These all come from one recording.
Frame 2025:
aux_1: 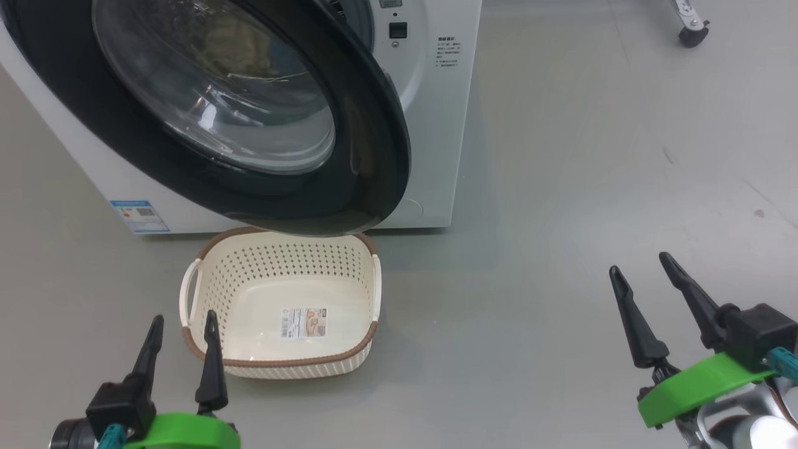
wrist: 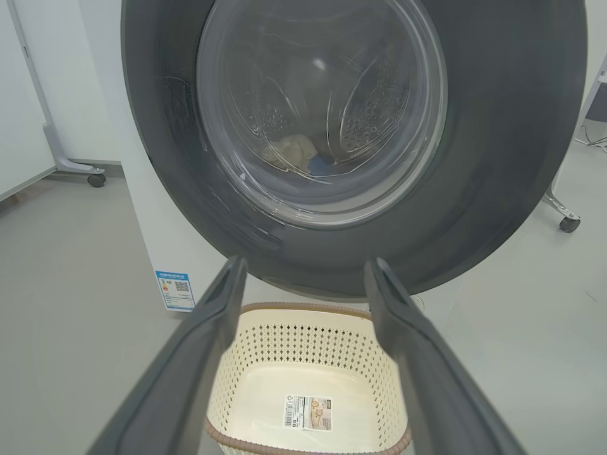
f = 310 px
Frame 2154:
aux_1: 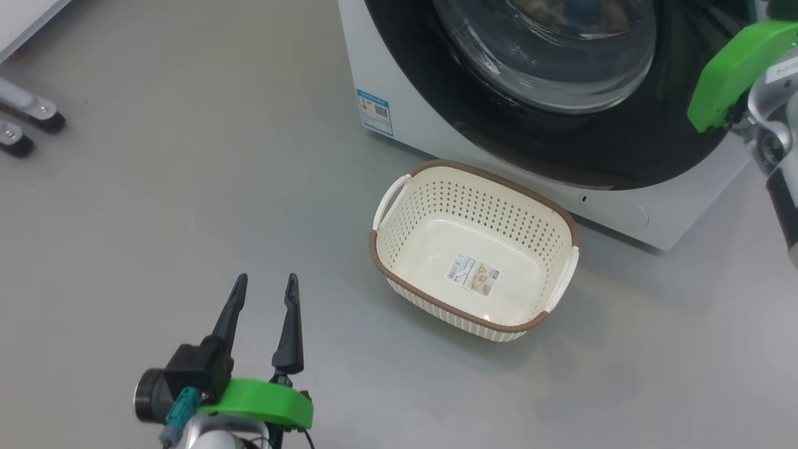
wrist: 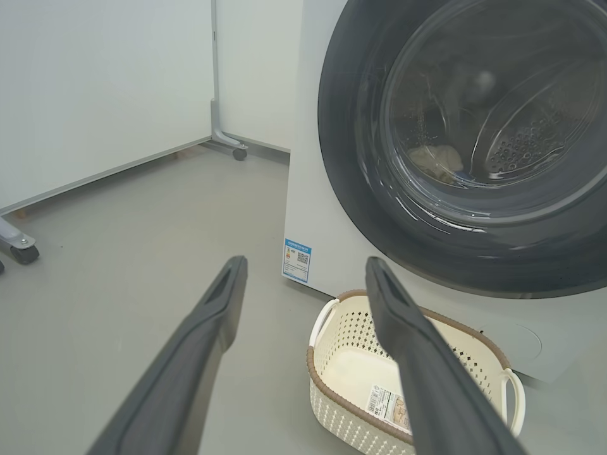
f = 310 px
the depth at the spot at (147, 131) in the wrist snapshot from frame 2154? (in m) Depth: 1.179 meters.
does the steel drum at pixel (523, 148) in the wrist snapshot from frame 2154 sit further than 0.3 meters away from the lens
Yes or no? Yes
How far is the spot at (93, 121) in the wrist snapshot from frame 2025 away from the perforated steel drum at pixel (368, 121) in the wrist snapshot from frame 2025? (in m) Close to 1.183 meters.
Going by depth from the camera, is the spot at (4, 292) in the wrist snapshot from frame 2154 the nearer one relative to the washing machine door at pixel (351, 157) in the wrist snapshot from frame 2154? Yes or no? No
